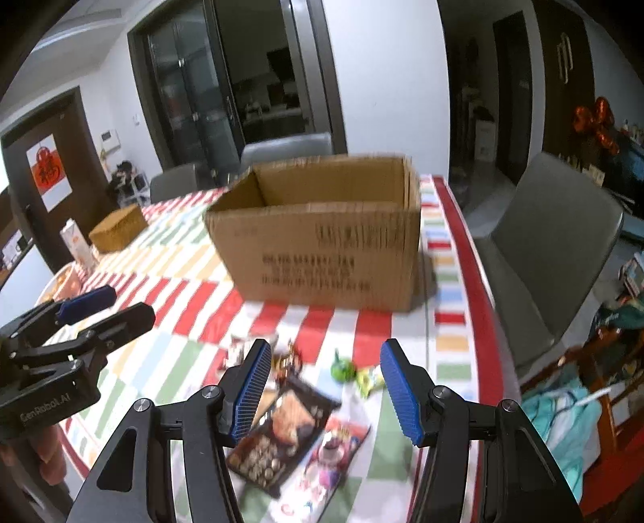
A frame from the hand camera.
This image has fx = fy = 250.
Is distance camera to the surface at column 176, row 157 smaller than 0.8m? No
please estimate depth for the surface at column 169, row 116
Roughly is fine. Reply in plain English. The camera is separated from the surface at column 169, row 116 by 1.4m.
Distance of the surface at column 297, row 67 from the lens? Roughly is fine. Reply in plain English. Relative to the camera, the surface at column 297, row 67 sits at a depth of 1.2m.
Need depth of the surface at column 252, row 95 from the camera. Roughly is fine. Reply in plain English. The surface at column 252, row 95 appears at a camera distance of 2.9m.
